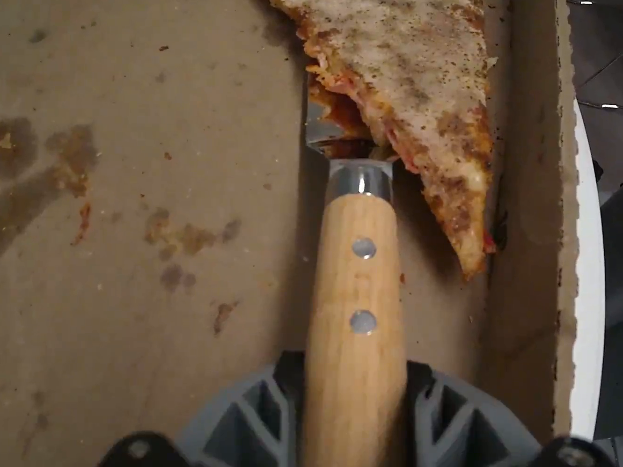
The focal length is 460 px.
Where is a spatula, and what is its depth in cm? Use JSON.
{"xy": [355, 367], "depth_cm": 10.5}
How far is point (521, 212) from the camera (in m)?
0.154
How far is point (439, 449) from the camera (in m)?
0.083
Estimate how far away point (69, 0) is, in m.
0.205
